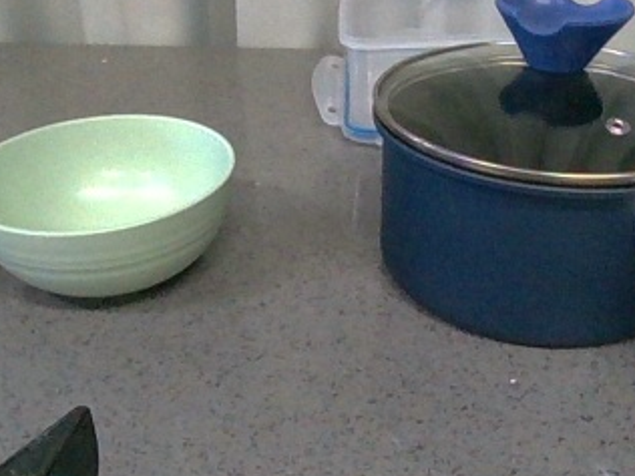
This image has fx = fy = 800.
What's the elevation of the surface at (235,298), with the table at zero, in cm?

0.0 cm

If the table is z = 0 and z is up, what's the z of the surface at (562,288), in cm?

3.5 cm

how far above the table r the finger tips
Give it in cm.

15.4 cm

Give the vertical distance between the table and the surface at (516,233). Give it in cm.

6.1 cm

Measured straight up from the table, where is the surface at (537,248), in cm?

5.5 cm

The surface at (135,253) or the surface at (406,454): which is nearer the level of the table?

the surface at (406,454)

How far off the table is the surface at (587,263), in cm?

4.9 cm

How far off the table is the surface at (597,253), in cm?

5.4 cm

